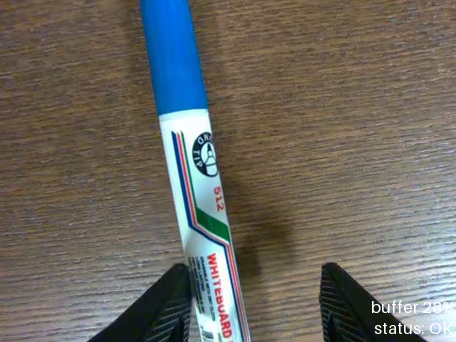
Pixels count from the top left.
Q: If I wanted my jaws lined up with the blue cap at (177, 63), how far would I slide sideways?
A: 23 mm left
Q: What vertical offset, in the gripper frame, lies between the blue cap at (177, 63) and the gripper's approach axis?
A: 59 mm up
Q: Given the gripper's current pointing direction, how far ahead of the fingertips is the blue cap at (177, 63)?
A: 24 mm
